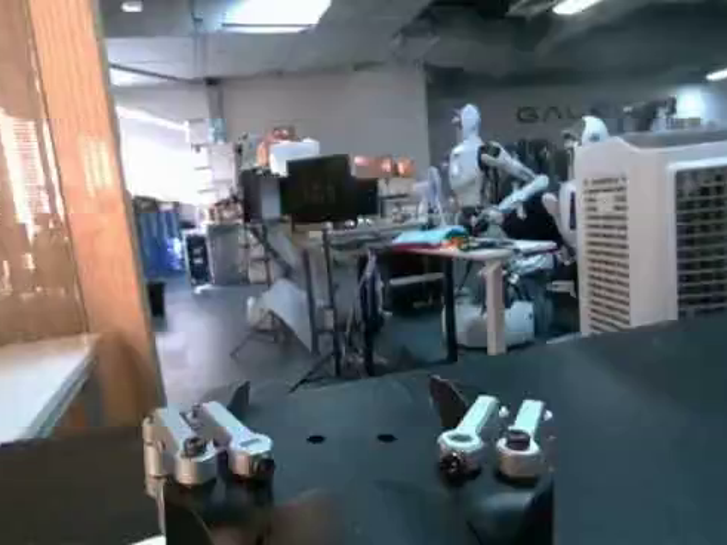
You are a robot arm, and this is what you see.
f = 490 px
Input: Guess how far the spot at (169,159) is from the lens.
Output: 6325 mm
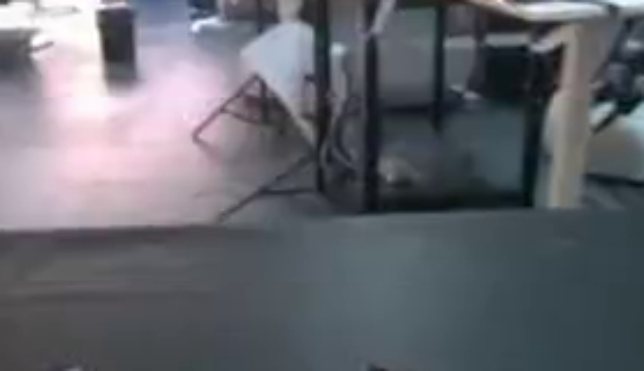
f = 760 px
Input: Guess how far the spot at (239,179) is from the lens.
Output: 3055 mm
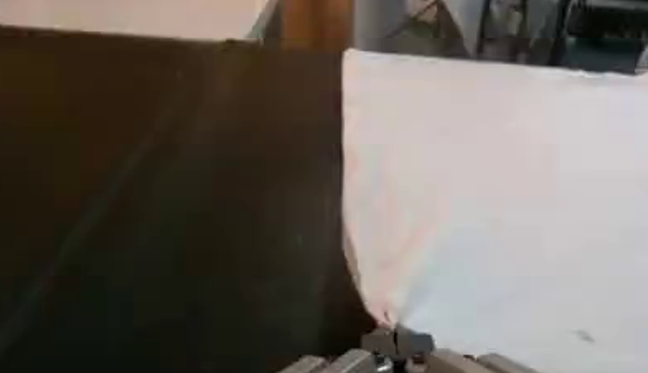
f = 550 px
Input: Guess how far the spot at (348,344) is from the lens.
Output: 272 mm
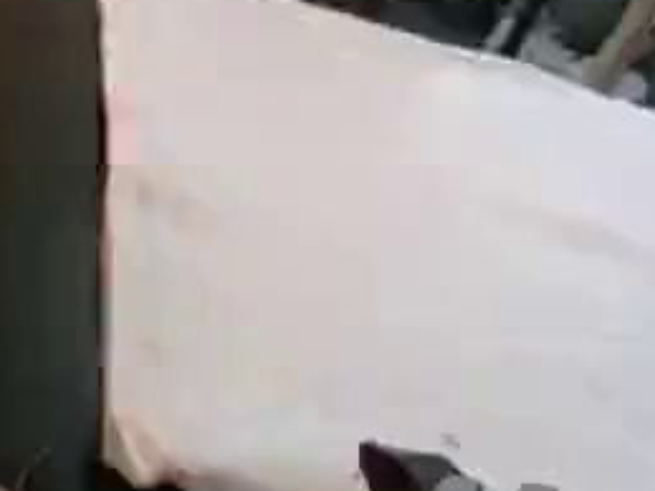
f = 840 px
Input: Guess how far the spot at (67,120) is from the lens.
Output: 422 mm
